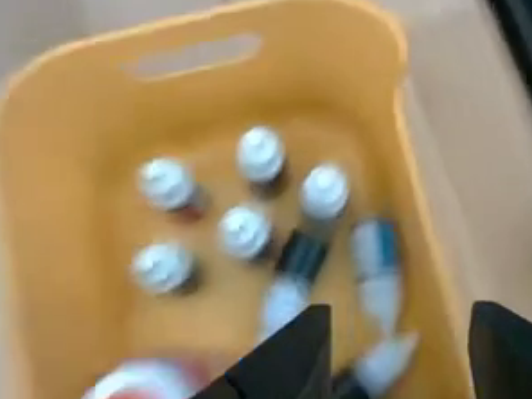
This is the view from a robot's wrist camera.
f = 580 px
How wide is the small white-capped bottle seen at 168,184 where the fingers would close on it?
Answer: Close to 0.018 m.
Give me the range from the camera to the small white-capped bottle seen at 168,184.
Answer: About 0.219 m.
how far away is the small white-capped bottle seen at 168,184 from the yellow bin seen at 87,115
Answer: About 0.040 m, straight-line.
